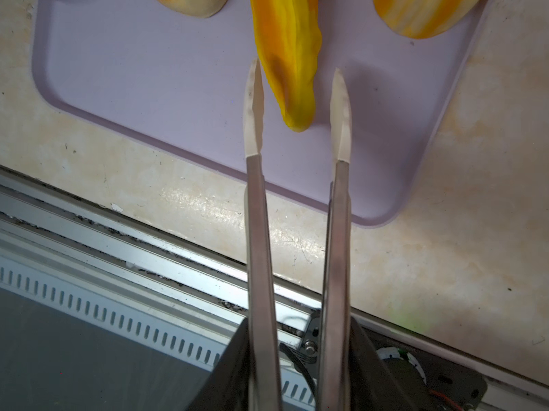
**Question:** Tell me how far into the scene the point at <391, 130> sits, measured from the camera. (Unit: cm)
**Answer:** Along the camera's viewing axis, the point at <391, 130> is 20.6 centimeters out.

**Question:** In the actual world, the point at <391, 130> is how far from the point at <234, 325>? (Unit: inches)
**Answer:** A string stretched from the point at <391, 130> to the point at <234, 325> would measure 10.1 inches.

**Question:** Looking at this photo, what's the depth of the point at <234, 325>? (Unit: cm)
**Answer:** The distance between the lens and the point at <234, 325> is 27.1 centimeters.

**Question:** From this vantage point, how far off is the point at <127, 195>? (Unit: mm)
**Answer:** The distance from the camera to the point at <127, 195> is 265 millimeters.

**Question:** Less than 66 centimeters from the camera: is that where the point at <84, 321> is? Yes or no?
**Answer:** yes

